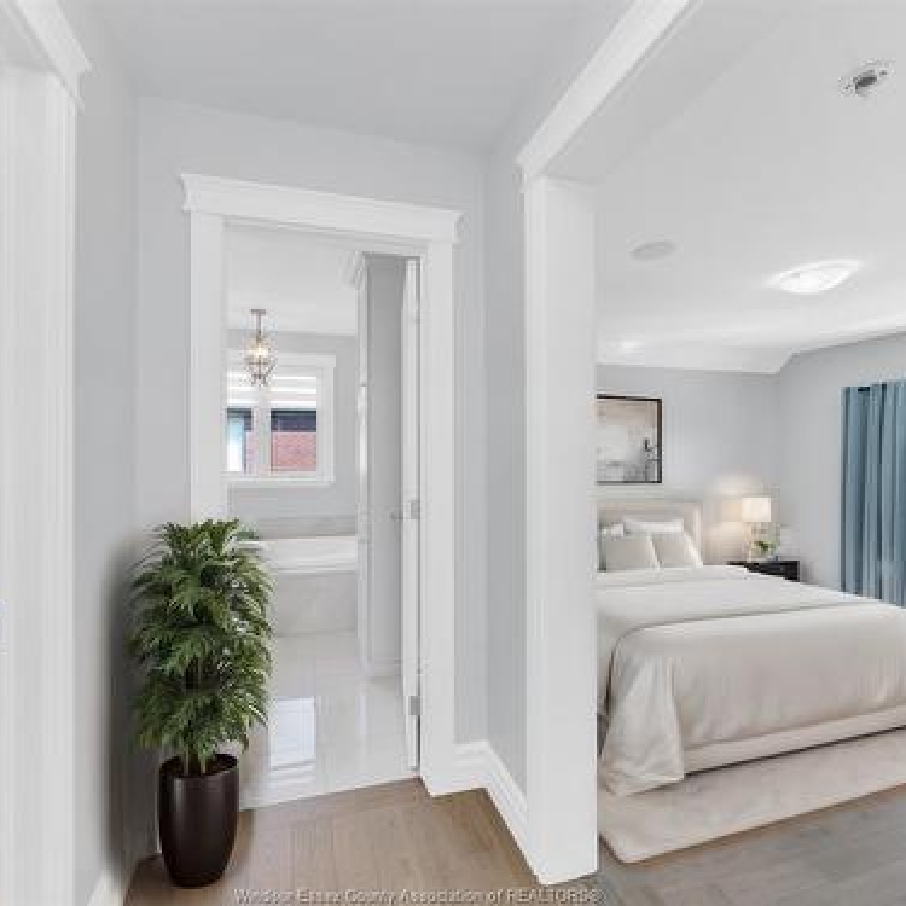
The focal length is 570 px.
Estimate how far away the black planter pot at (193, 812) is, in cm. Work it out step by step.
Edges: (179, 756), (179, 886)
Real size ≈ 38.0 cm
Size in the image = 886 - 756 = 130 px
Distance = focal length × real size / size in the image = 570 × 38.0 / 130 = 166.6 cm
